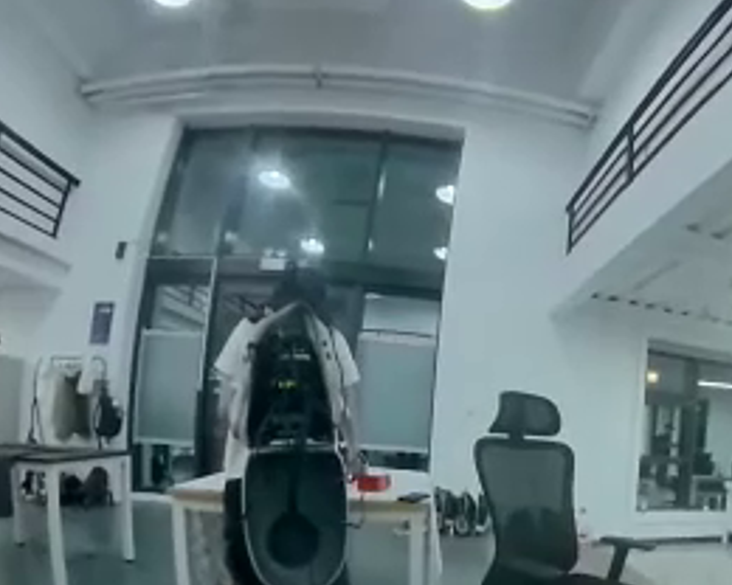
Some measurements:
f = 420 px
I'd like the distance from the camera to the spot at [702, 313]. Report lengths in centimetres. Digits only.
377.8
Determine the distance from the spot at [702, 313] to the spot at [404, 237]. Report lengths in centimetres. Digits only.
336.1
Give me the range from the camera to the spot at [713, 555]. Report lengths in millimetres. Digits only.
2645
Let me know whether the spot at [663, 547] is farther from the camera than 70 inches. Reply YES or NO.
YES
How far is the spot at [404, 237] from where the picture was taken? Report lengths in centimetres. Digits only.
467.5
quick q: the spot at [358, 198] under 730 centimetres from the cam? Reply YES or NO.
YES
